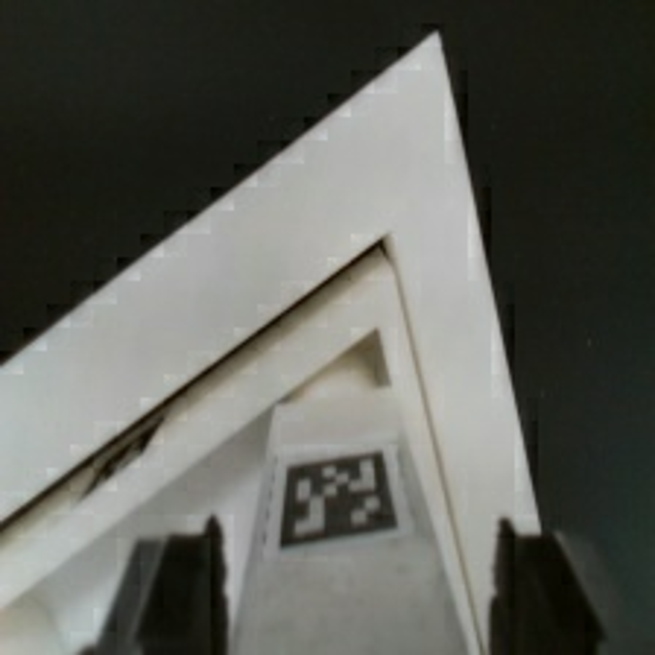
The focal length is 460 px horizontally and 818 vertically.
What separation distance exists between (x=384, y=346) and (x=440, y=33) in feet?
0.185

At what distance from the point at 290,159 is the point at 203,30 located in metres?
0.043

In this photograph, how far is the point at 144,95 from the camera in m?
0.133

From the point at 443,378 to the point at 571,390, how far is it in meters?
0.057

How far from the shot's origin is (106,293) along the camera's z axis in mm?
111

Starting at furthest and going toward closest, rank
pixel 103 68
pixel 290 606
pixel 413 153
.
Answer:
pixel 103 68 > pixel 413 153 > pixel 290 606

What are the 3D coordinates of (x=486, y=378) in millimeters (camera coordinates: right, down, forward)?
(38, 8, 114)

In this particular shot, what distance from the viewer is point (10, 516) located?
120mm

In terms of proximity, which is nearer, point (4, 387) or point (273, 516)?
point (273, 516)

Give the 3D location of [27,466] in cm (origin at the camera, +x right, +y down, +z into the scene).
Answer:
(-7.6, 2.0, 11.6)

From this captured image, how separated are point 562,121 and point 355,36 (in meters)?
0.062

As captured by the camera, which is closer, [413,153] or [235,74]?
[413,153]

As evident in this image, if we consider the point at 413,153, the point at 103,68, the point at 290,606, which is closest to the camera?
the point at 290,606

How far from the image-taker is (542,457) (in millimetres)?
147

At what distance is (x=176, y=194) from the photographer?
136 mm

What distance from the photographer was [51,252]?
0.138m

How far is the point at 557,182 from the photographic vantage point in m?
0.138

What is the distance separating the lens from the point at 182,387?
0.385 ft

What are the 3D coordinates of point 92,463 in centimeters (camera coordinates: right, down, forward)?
(-6.3, 2.1, 12.1)

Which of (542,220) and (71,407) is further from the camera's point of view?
(542,220)

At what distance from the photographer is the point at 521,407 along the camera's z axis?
145 mm

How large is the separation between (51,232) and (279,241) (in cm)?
7.5

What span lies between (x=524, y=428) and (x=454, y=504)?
0.135 ft
